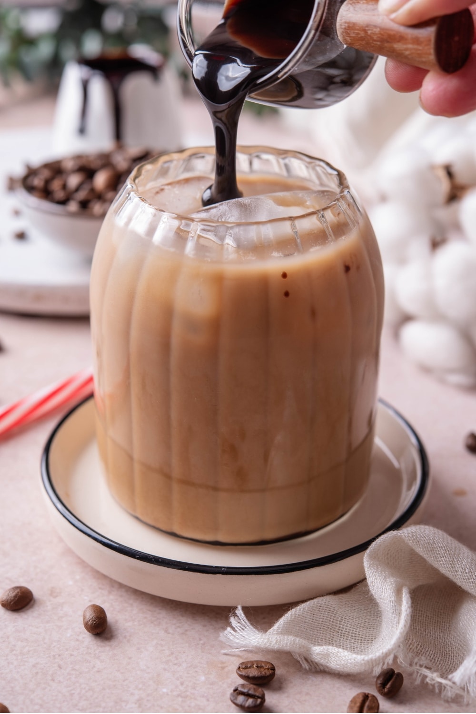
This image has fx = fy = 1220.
the ceramic saucer longest dimension: 4.0 inches
the glass of iced coffee near [236, 347] physical width: 3.0 inches
depth of the glass of iced coffee near [236, 347]: 12.5 inches
measured depth of the ceramic saucer: 13.3 inches
